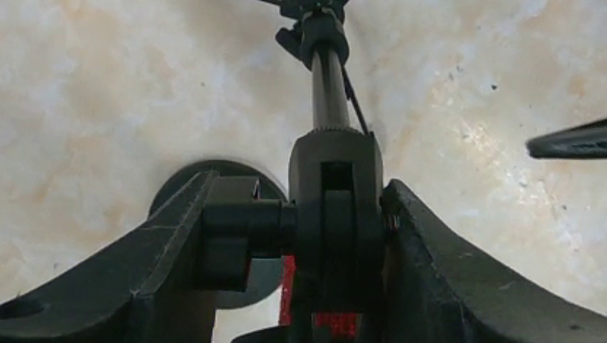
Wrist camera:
Looking at pixel (371,289) and pixel (513,108), the camera sits closer to pixel (371,289).
Pixel (492,50) has a depth from the camera of 15.6 inches.
Measured from the camera, pixel (270,125) is 17.1 inches away.
The photo places pixel (577,189) at a depth of 16.4 inches.
Comparing pixel (67,320) with pixel (552,73), the nearer to the camera is pixel (67,320).
The distance of pixel (67,320) from pixel (552,73) is about 15.0 inches.
